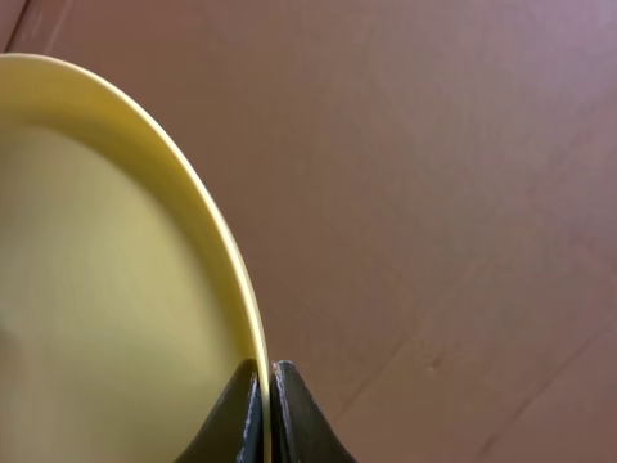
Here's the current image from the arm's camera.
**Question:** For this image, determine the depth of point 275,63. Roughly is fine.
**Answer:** around 20 inches

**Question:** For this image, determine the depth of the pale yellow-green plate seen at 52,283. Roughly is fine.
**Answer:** around 5 inches

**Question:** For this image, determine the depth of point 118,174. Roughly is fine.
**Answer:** around 5 inches

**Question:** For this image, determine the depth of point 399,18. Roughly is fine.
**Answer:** around 19 inches

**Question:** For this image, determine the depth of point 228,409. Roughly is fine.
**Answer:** around 3 inches

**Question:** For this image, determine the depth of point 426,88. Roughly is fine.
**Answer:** around 19 inches

